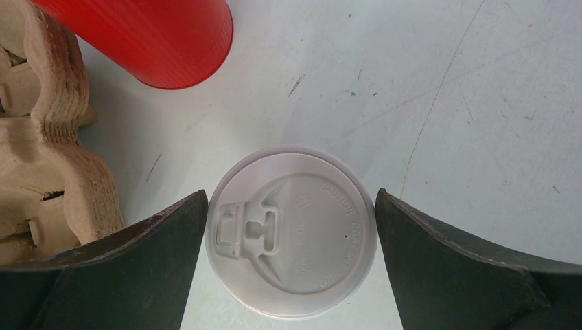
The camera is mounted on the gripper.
Side to side, the width of the takeout coffee is about 8.3cm.
